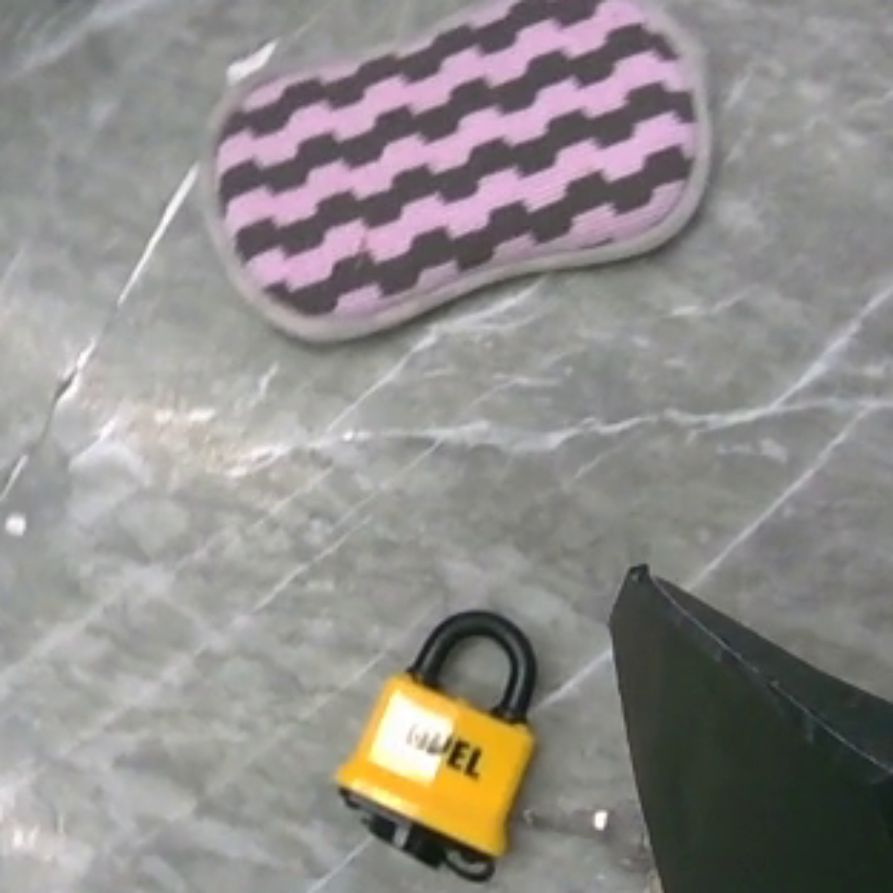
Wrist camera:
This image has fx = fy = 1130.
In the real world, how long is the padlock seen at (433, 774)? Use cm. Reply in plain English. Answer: Lengthwise, the padlock seen at (433, 774) comes in at around 6.7 cm.
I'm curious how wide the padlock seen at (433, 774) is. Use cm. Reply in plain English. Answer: To fit around the padlock seen at (433, 774), the fingers should spread 4.3 cm.
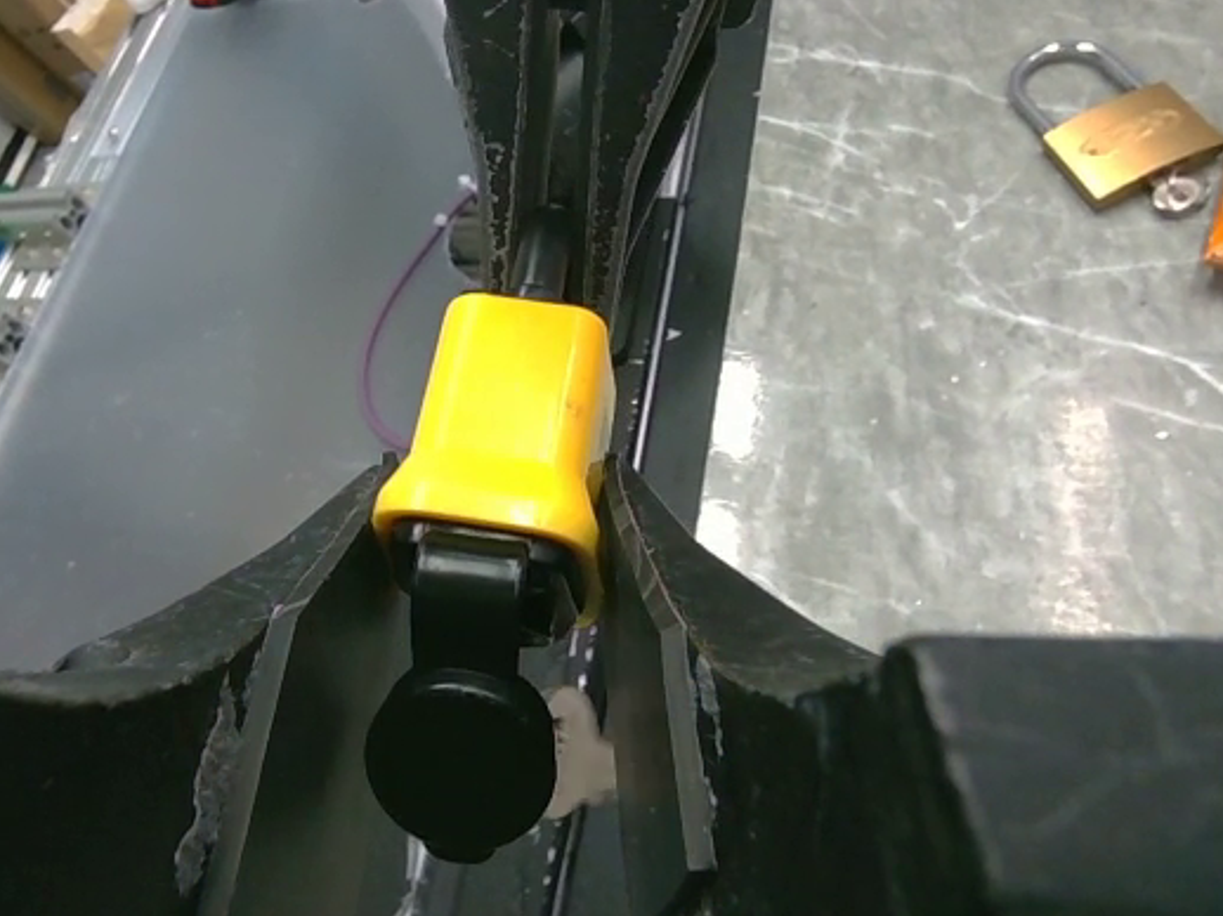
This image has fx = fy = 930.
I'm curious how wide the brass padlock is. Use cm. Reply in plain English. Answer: To fit around the brass padlock, the fingers should spread 6.1 cm.
